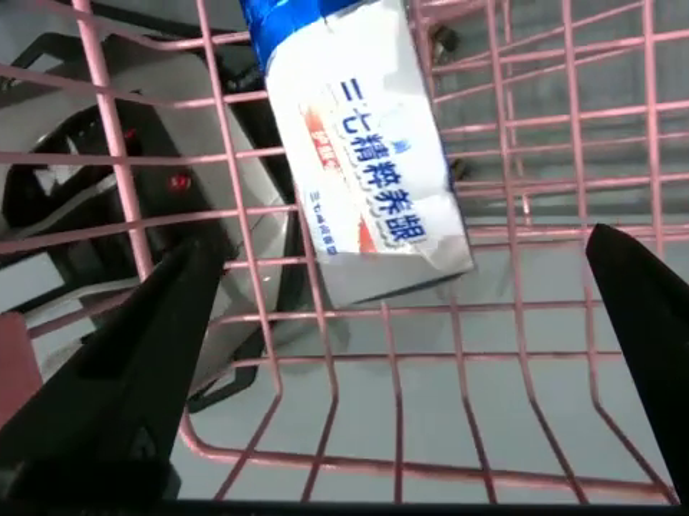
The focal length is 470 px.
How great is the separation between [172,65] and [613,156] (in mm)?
609

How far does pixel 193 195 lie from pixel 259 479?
593 millimetres

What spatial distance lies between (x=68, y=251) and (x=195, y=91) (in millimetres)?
309

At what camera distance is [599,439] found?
0.750 metres

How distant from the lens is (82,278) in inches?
26.43

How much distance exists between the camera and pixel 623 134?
0.661 m

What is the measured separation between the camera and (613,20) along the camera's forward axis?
62.7 centimetres

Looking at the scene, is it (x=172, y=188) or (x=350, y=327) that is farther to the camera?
(x=350, y=327)

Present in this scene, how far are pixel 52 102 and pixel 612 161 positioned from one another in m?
0.773

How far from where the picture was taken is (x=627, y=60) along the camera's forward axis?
0.643 meters

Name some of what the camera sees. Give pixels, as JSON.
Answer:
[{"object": "box", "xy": [369, 158]}]

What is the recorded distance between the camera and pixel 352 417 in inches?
34.44

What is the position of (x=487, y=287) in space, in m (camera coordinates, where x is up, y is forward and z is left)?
(-0.050, 0.769, -0.231)

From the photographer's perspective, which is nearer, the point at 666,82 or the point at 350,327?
the point at 666,82

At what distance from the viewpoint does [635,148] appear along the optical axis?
25.98 inches

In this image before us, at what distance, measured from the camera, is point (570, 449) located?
77.0 centimetres

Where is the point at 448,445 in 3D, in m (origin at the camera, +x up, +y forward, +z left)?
(-0.334, 0.829, -0.182)
